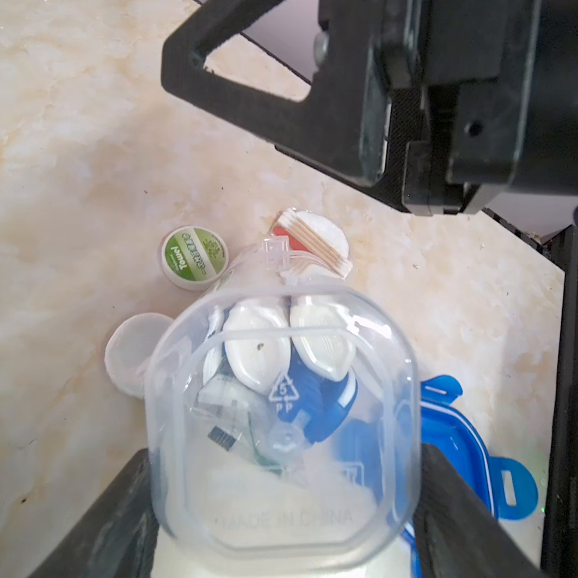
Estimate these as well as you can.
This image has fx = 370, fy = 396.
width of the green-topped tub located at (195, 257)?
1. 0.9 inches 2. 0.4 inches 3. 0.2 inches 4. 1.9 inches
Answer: 4
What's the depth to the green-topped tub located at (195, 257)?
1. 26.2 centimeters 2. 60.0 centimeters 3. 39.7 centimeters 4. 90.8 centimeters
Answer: 1
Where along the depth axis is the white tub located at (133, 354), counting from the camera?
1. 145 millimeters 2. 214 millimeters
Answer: 2
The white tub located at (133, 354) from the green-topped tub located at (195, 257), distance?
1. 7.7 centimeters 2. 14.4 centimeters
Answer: 1
